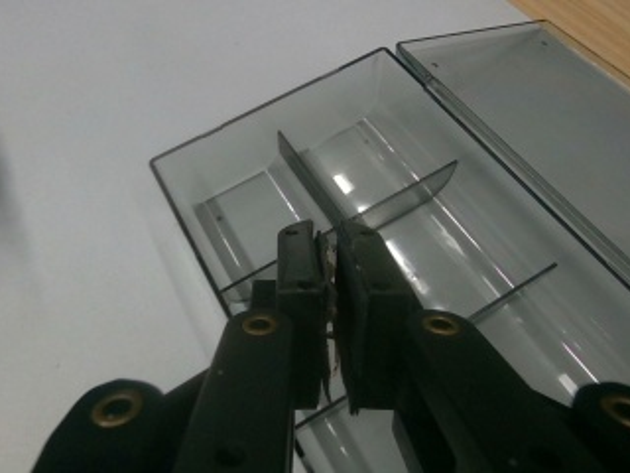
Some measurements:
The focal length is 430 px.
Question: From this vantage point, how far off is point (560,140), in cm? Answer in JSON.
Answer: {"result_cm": 23.0}

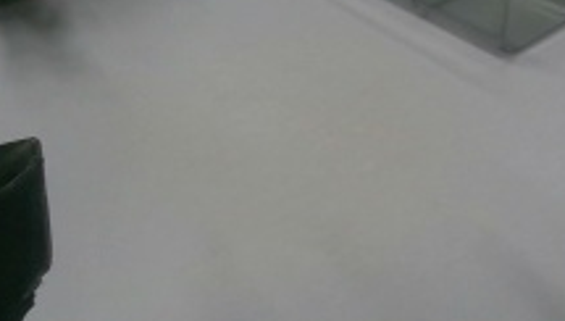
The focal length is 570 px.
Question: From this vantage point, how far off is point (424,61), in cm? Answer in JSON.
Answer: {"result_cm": 29.3}

